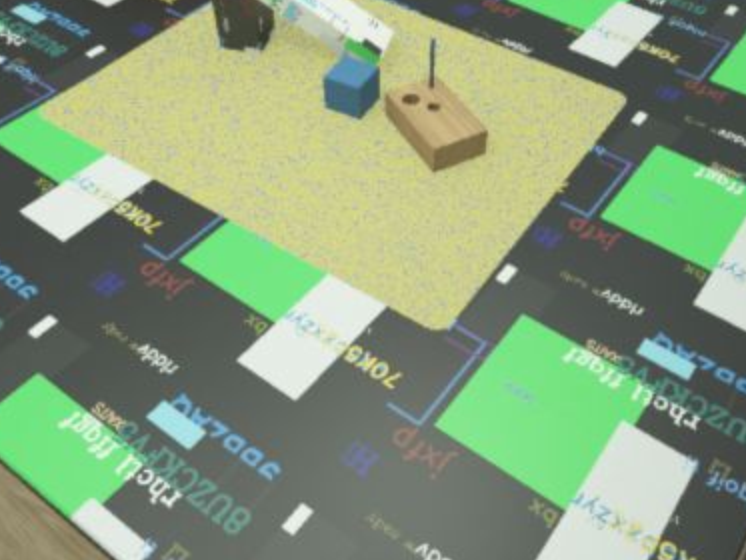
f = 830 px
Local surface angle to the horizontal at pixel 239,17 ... 90 deg
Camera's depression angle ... 50 deg
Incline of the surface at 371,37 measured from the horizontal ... 31 deg
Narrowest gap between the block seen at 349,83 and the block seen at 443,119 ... 2 cm
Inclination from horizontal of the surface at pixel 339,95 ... 90 deg
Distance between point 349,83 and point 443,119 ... 10 cm
